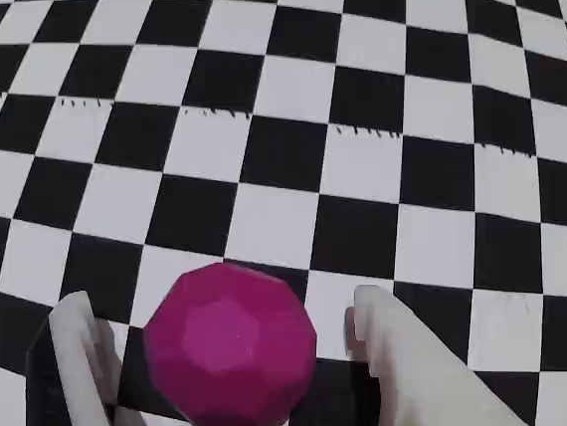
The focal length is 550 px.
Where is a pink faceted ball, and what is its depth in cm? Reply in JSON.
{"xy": [232, 338], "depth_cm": 8.9}
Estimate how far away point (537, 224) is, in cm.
13.3
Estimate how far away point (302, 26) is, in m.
0.154
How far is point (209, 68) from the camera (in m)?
0.147
